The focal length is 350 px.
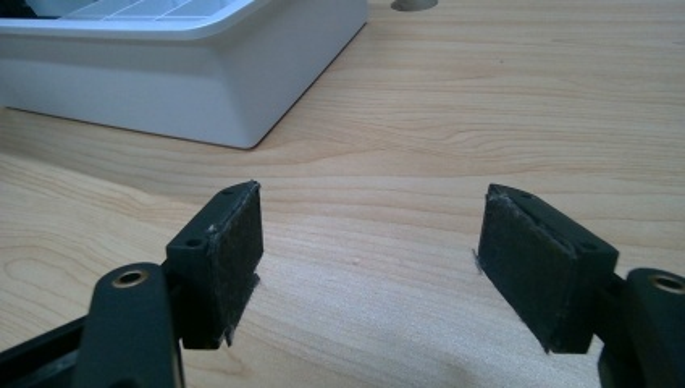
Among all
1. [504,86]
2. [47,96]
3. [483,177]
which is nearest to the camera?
[483,177]

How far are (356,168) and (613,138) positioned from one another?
14.9cm

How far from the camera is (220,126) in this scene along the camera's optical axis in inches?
9.01

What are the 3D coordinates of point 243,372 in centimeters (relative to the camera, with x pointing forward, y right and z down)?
(13.5, -3.8, 6.9)

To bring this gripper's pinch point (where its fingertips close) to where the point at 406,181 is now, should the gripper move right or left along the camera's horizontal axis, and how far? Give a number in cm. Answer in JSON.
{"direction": "right", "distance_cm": 2.7}

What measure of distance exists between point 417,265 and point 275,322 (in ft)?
0.22

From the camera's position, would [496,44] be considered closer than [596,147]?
No

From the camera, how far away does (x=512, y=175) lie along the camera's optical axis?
190mm

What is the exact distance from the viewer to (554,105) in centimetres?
22.8

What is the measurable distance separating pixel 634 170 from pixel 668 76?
4.29 inches

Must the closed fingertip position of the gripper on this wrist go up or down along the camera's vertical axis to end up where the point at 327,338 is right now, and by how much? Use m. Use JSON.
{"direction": "down", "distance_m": 0.052}

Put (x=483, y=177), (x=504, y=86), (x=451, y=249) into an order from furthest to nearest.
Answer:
(x=504, y=86)
(x=483, y=177)
(x=451, y=249)

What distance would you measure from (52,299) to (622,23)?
448mm

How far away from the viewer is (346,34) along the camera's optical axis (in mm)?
319

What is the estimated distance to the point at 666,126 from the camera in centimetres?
20.1

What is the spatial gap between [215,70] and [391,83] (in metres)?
0.14

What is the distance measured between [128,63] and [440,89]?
0.21 metres

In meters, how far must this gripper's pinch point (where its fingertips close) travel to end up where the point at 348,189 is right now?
0.09

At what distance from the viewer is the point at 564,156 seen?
0.20 m

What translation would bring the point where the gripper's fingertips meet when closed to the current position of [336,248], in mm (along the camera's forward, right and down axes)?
(59, -11, 20)

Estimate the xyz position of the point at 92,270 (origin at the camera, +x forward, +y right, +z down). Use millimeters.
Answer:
(181, -129, 40)

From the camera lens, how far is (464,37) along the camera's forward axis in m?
0.32

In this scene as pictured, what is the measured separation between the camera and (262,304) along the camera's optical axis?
15.5 cm

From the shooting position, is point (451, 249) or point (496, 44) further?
point (496, 44)

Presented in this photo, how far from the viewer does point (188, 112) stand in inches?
9.09

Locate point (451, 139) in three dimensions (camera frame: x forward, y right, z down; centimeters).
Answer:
(21.7, 6.8, -3.3)
